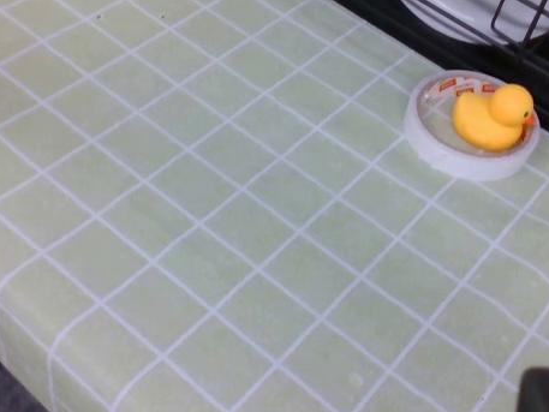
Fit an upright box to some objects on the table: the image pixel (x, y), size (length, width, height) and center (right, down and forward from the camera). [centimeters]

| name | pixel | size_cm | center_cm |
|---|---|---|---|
| white tape roll | [455, 157] | [9.2, 8.4, 1.5] | [13.3, -5.8, 52.2] |

